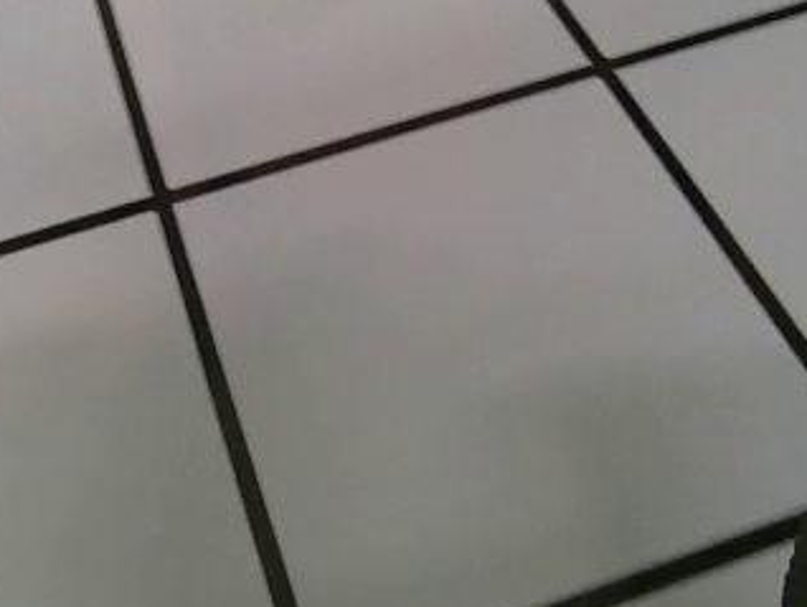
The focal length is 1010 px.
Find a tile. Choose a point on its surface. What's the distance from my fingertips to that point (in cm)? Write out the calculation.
Where the fingertips would meet: pixel (308, 574), depth ≈ 9.3 cm
Tile: pixel (516, 389), depth ≈ 17.8 cm
Forward = object depth − fingertip depth = 17.8 − 9.3 = 8.5 cm
Right of the fingertips ≈ 3.9 cm
Down from the fingertips ≈ -0.1 cm
Distance = √(forward² + right² + down²) = √(8.5² + 3.9² + (-0.1)²) = 9.4 cm
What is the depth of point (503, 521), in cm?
16.5
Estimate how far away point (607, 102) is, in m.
0.216
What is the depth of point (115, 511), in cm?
17.1
